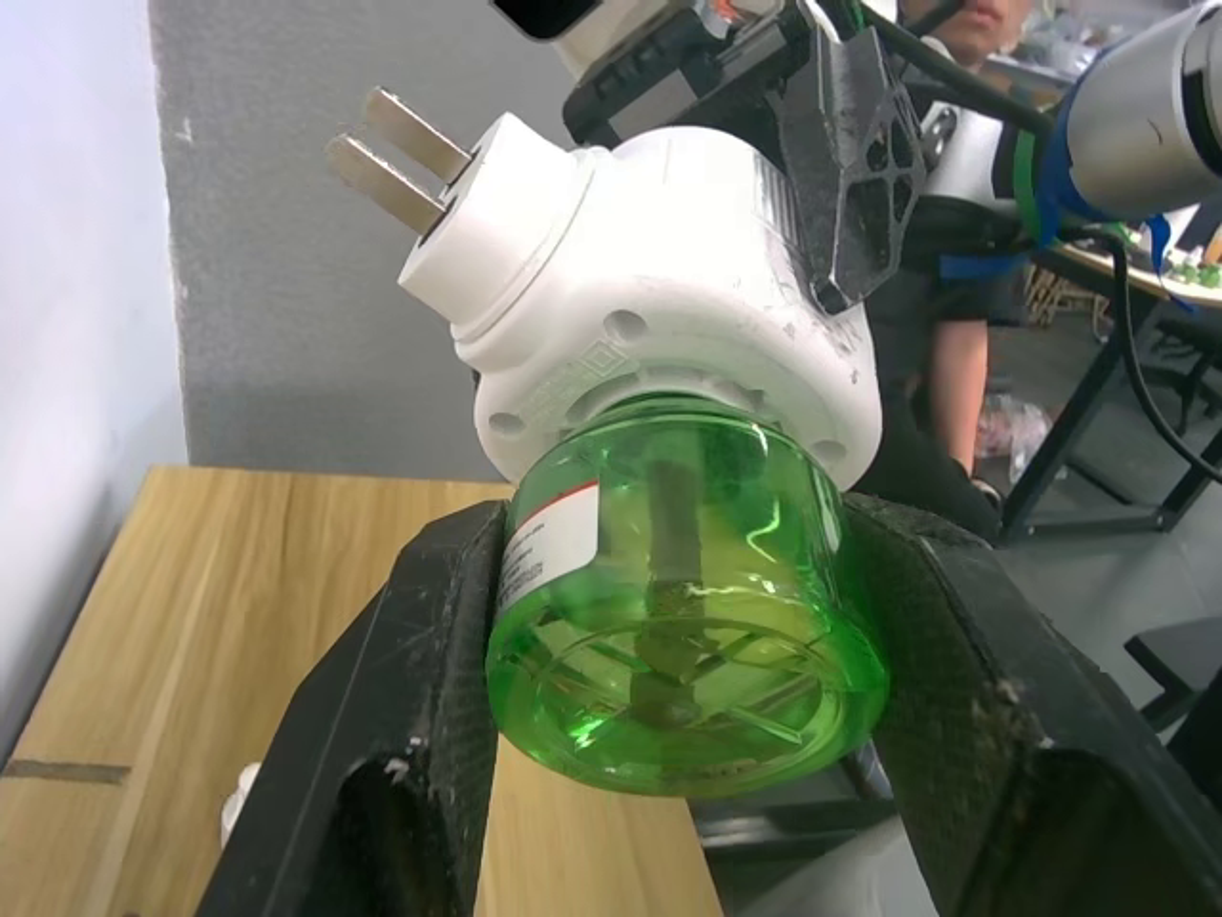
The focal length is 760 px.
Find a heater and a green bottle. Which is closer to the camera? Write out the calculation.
Heater: at (650, 287), depth ~ 9.0 cm
Green bottle: at (671, 610), depth ~ 6.9 cm
Depths: 6.9 < 9.0
Closer: green bottle
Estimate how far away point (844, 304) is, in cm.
10.0
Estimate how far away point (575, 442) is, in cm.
8.8
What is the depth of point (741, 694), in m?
0.077
